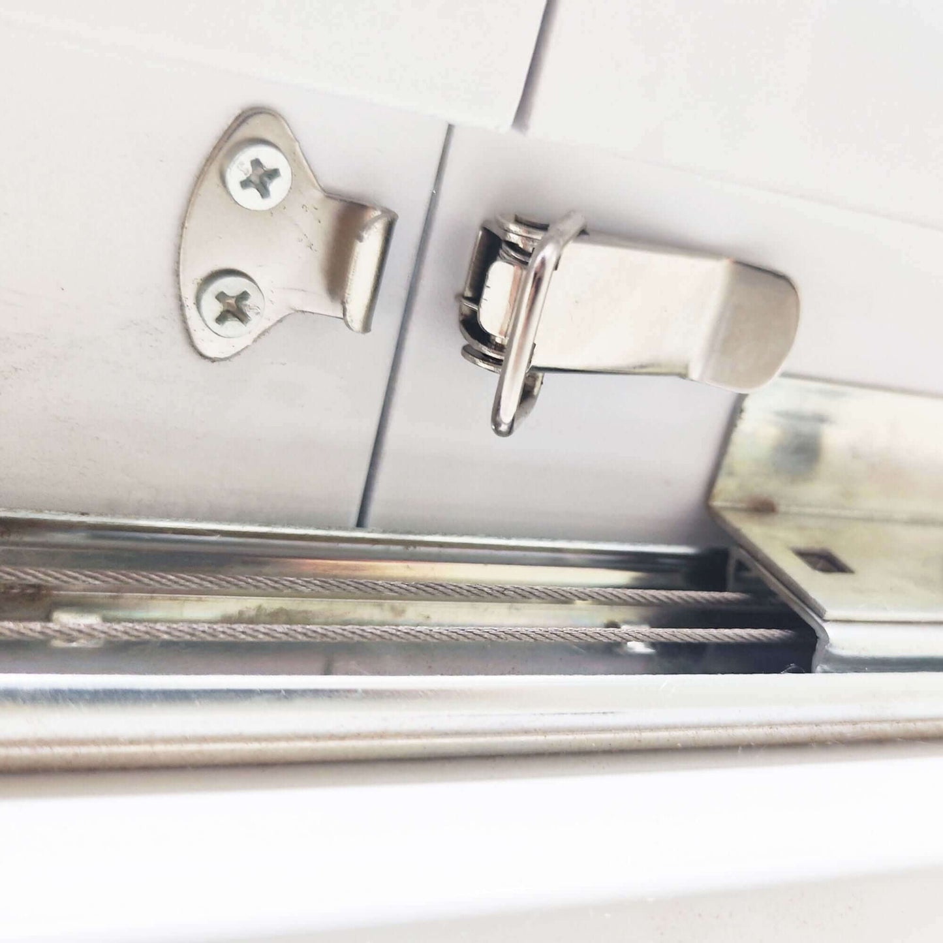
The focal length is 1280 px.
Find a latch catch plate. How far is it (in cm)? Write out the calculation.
Position in the image: (273, 241)
Opposite edges: (256, 109), (283, 317)
Span in the image = √((283 − 256)² + (317 − 109)²) = 210 px
Actual span ≈ 2.1 cm
Depth = focal length × actual span ÷ span in the image = 1280 × 2.1 ÷ 210 = 12.8 cm
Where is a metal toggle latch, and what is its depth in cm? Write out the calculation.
Position in the image: (615, 312)
Opposite edges: (462, 301), (796, 324)
Span in the image = √((796 − 462)² + (324 − 301)²) = 335 px
Actual span ≈ 3.6 cm
Depth = focal length × actual span ÷ span in the image = 1280 × 3.6 ÷ 335 = 13.8 cm
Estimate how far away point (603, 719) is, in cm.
13.0
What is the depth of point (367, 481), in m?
0.148
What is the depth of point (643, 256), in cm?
13.6
